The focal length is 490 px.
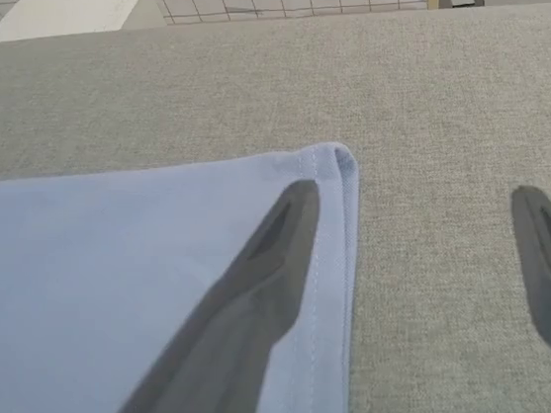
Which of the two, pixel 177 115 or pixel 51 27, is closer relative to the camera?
pixel 177 115

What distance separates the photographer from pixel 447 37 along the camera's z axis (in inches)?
9.78

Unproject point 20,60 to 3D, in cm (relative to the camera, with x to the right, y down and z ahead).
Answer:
(-14.5, -8.5, 31.3)

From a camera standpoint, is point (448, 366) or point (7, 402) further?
point (7, 402)

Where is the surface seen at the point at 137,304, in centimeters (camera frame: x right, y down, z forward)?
(-4.5, 3.3, 18.7)

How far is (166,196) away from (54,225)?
0.04 m

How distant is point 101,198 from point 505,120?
0.17m

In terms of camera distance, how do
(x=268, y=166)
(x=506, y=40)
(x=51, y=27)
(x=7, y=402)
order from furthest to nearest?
(x=51, y=27) > (x=506, y=40) > (x=268, y=166) > (x=7, y=402)

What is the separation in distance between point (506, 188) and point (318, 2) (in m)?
0.63

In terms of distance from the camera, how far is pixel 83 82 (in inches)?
11.13

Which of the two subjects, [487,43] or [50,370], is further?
[487,43]

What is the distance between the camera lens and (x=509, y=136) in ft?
0.63

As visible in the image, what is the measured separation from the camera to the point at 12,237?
22.0 cm

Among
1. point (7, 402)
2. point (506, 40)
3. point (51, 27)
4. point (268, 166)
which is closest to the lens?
point (7, 402)

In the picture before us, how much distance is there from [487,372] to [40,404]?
0.14m

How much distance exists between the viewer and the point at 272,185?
20.6 centimetres

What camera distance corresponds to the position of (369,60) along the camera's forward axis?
24.9 cm

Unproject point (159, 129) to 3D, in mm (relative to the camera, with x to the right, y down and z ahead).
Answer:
(-52, -36, 243)

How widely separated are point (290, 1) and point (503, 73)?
57.8cm

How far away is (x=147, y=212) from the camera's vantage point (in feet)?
0.69

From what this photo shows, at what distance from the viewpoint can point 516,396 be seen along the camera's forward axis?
0.14 m

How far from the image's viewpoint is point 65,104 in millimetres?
271

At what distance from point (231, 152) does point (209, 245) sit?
0.05m
